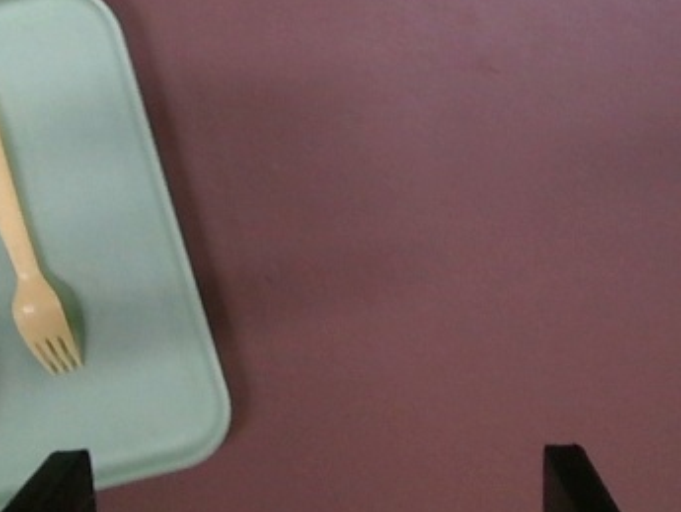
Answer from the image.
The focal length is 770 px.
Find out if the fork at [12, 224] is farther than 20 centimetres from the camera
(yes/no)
yes
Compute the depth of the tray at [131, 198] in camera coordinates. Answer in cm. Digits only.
40.3
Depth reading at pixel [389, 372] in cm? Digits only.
43.5
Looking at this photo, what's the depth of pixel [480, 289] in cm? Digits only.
42.3
